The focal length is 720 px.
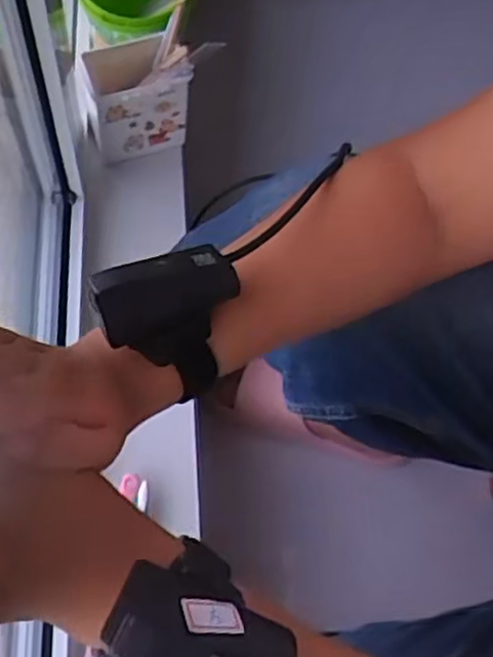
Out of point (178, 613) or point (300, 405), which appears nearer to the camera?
point (178, 613)

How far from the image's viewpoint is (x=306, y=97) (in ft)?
5.10

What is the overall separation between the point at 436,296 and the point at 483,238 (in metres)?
0.07

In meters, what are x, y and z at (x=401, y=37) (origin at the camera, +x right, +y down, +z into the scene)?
(0.334, -0.625, 1.521)

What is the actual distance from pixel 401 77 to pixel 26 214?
1.10 m

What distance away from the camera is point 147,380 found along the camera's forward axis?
0.37 m

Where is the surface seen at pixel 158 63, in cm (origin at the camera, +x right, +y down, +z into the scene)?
(-9.5, -28.9, 75.7)

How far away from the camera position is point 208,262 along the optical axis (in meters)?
0.35

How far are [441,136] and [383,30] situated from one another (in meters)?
1.24

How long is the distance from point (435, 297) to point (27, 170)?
0.48 m

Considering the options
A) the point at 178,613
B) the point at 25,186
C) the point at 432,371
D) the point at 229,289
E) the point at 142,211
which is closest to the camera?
the point at 178,613

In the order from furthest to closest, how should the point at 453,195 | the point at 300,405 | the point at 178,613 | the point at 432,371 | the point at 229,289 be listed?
the point at 300,405 → the point at 432,371 → the point at 453,195 → the point at 229,289 → the point at 178,613

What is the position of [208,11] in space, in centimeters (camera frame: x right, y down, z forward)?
(-7.0, -60.8, 132.8)

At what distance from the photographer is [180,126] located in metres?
0.81

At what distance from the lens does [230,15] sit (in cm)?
135.5

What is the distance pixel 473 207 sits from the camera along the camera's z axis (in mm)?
401

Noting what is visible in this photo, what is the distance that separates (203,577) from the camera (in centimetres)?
30.2

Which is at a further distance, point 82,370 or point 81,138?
point 81,138

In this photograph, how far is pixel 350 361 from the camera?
1.641 ft

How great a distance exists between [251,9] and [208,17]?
9.3 centimetres

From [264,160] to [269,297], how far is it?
4.133 feet

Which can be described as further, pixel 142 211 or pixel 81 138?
pixel 142 211

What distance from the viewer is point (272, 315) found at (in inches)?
15.44
